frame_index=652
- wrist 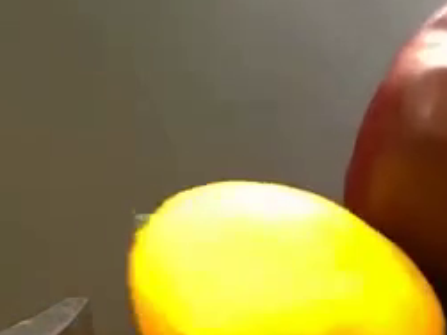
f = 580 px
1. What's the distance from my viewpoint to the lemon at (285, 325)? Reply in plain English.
Estimated at 9.5 centimeters.
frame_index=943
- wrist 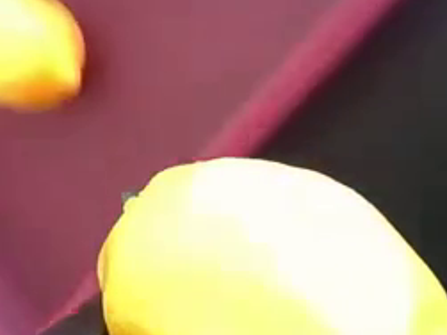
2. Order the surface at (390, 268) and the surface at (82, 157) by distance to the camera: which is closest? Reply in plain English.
It's the surface at (390, 268).
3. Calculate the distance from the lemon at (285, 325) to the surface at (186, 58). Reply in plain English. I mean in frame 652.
My estimate is 12.0 centimeters.
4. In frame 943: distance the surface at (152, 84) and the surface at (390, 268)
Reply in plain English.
About 18.0 centimeters apart.
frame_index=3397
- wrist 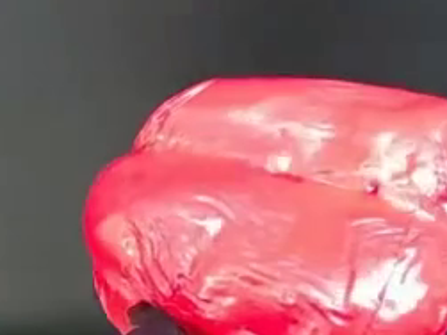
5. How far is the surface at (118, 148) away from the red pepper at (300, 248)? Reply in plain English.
I'd say 10.4 centimeters.
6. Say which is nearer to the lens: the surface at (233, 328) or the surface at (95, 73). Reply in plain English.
Closer: the surface at (233, 328)
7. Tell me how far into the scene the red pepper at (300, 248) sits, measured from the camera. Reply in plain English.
That's 8.5 centimeters.
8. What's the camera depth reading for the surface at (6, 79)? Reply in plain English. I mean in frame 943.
It's roughly 22.7 centimeters from the lens.
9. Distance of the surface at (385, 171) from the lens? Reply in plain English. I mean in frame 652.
I'd estimate 11.6 centimeters.
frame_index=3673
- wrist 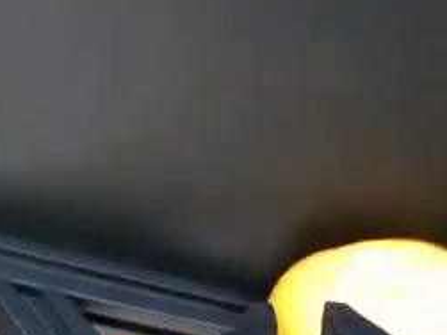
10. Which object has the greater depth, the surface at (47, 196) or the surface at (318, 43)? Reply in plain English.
It's the surface at (47, 196).
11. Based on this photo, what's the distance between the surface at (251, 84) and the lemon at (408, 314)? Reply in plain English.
Best guess: 8.0 centimeters.
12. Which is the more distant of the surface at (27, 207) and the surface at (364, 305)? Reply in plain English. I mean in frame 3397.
I'd go with the surface at (27, 207).
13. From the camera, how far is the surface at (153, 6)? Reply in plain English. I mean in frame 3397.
Estimated at 15.8 centimeters.
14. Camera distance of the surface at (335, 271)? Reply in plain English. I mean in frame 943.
The camera is 8.2 centimeters from the surface at (335, 271).
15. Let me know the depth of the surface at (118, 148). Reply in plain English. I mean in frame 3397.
It's 17.8 centimeters away.
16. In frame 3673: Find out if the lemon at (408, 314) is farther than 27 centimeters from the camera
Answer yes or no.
No
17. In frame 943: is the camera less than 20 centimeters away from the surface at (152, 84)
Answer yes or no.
No
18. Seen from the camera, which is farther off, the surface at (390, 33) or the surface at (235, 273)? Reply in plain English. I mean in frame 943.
the surface at (390, 33)
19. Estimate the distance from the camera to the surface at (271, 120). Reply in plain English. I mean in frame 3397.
The surface at (271, 120) sits about 10.0 centimeters away.
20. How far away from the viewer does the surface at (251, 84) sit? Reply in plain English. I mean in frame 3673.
Roughly 16.1 centimeters from the viewpoint.
